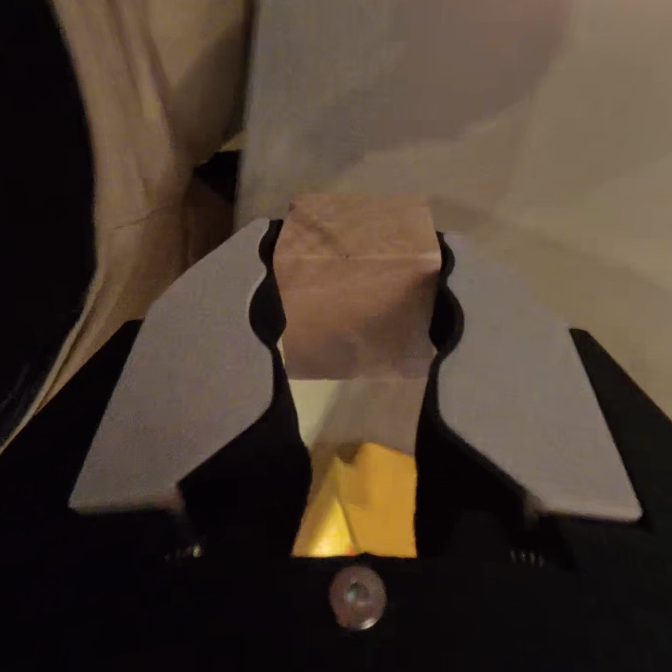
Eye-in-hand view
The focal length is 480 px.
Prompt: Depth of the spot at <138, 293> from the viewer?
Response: 10.3 inches

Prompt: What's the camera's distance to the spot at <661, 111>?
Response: 6.9 inches

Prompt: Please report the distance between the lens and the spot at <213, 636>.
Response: 2.0 inches

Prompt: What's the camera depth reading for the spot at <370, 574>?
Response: 2.2 inches

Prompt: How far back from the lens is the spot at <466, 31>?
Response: 6.4 inches

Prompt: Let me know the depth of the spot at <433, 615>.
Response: 2.1 inches

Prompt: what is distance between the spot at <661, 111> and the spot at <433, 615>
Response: 8.3 inches

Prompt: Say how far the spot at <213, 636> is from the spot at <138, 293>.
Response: 9.4 inches

